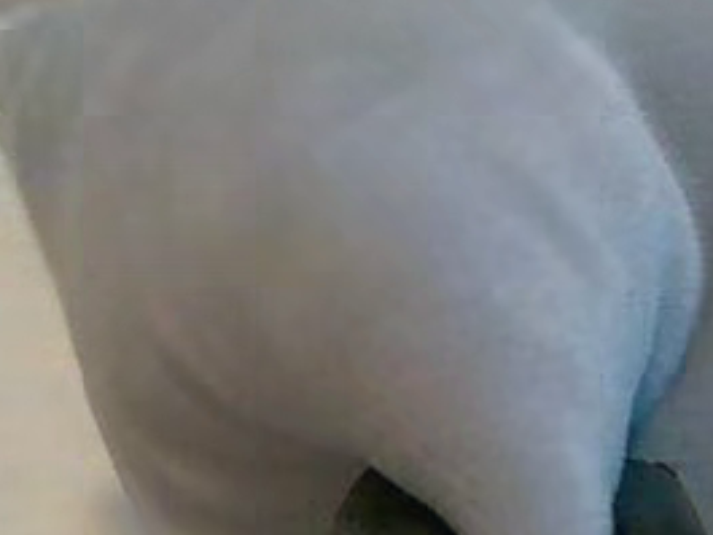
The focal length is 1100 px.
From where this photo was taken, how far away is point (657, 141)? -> About 0.100 m from the camera.
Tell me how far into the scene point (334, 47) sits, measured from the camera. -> 0.104 m or so.
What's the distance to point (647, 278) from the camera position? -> It's about 0.082 m away.
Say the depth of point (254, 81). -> 0.106 m.
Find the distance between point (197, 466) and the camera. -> The camera is 0.120 m from point (197, 466).
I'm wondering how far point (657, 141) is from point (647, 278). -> Roughly 0.022 m.
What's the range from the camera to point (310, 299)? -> Estimated at 0.085 m.
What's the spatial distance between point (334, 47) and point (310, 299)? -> Close to 0.030 m.
